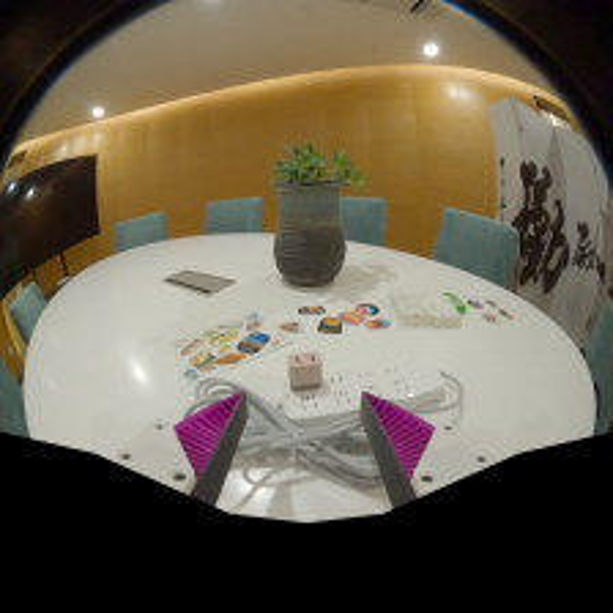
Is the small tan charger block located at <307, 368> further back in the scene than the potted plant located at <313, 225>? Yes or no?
No.
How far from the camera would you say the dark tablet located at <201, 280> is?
72.2 cm.
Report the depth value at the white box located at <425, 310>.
47.3 cm.
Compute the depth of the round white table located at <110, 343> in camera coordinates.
40.9 cm.
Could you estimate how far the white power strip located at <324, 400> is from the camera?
27.8 cm.
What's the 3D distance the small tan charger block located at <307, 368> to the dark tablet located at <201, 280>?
58.3 cm.
